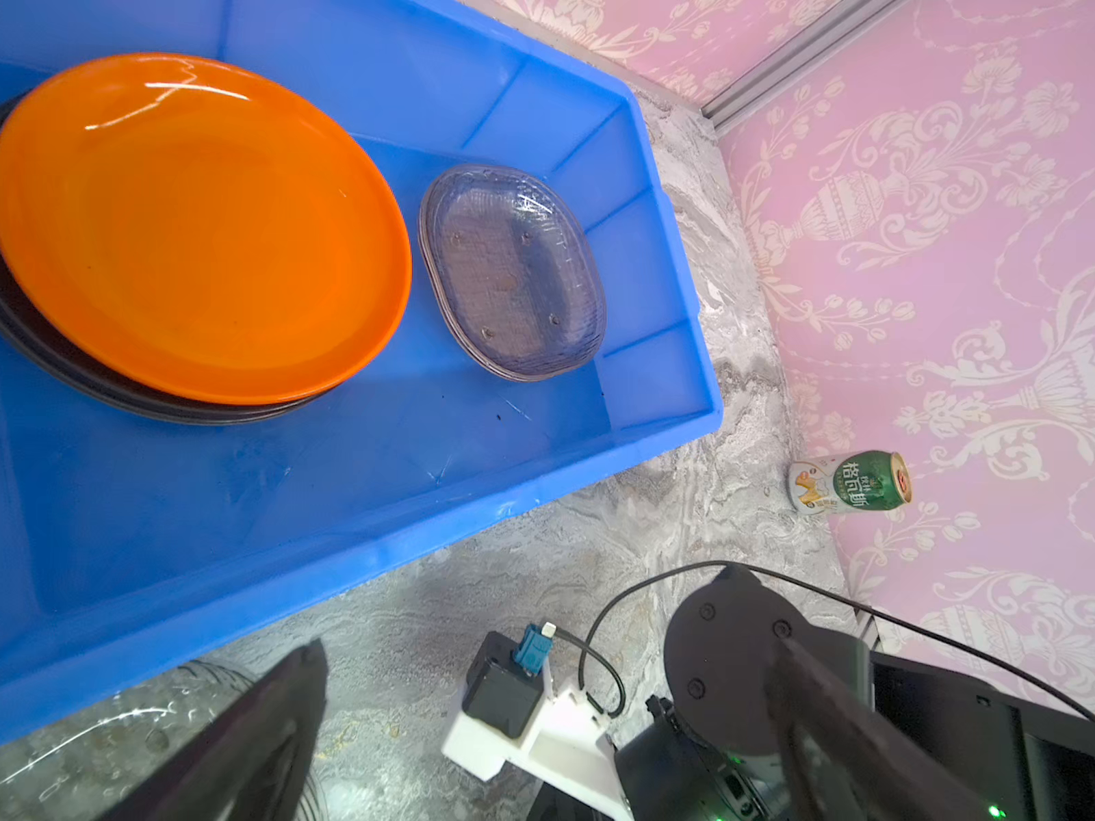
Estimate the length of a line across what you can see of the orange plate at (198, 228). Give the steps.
Real span ≈ 14.5 cm
Edges: (126, 375), (272, 82)
Apparent span = sqrt((272 - 126)^2 + (375 - 82)^2) = 327 px
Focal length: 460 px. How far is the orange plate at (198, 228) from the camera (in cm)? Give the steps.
Depth = focal length * real span / apparent span = 460 * 14.5 / 327 = 20.4 cm
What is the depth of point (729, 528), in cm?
48.1
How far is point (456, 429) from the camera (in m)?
0.292
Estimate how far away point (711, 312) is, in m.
0.555
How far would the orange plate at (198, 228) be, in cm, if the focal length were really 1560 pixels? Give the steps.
Depth = focal length * real span / apparent span = 1560 * 14.5 / 327 = 69.2 cm
